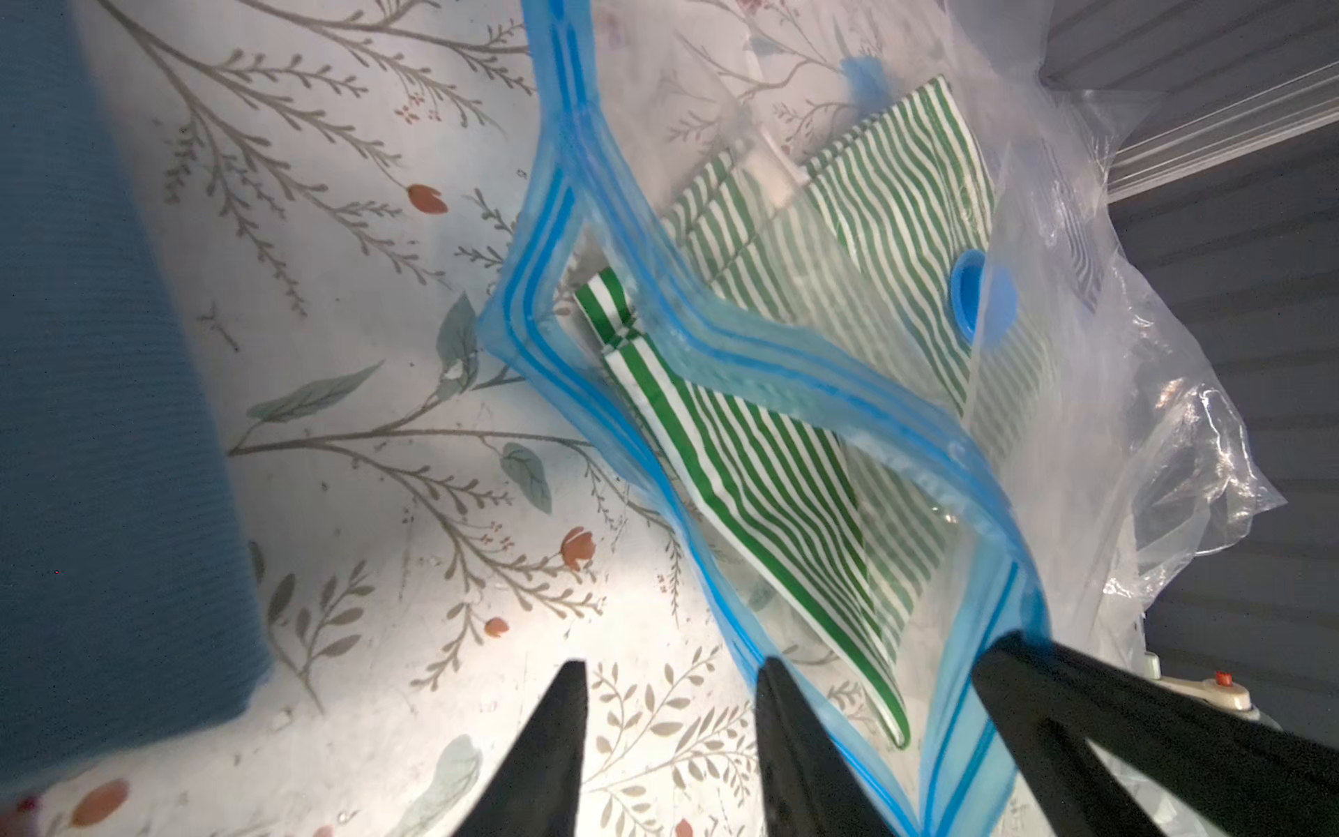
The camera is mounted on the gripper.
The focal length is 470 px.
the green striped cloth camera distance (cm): 22.8
